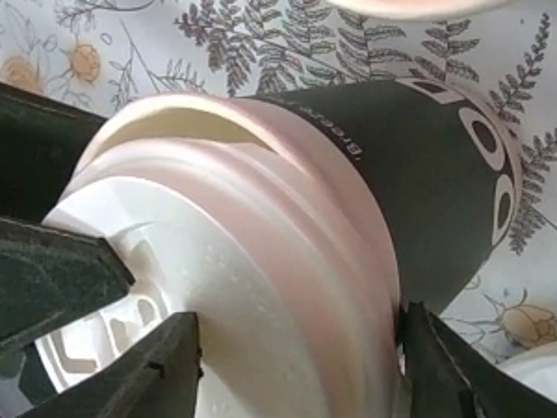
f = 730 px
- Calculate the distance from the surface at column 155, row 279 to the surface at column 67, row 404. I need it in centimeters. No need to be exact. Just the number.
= 5
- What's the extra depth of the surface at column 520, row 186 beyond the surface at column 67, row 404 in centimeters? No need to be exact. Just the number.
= 12
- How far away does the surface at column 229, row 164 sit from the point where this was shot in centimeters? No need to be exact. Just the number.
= 13
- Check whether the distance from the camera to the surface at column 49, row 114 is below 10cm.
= no
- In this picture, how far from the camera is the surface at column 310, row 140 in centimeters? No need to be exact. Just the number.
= 14
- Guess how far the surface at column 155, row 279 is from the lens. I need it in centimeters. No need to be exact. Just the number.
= 14
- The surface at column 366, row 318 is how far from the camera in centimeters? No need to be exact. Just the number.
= 13
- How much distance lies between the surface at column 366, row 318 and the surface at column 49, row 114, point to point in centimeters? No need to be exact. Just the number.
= 10
